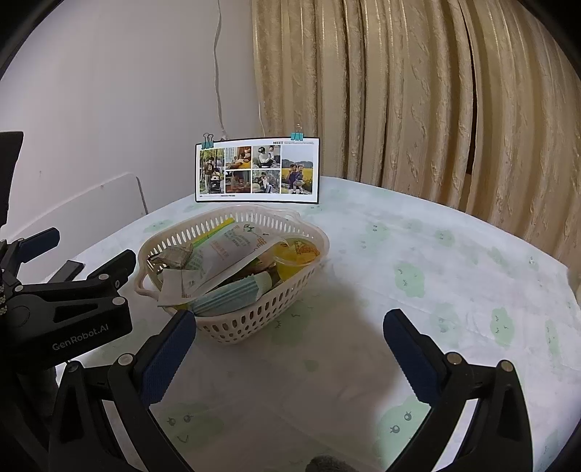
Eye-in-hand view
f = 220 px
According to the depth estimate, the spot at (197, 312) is 13 cm from the camera.
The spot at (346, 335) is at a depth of 20 cm.
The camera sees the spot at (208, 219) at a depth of 27 cm.
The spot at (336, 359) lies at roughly 17 cm from the camera.
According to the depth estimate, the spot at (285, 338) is 20 cm from the camera.
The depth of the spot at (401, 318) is 9 cm.
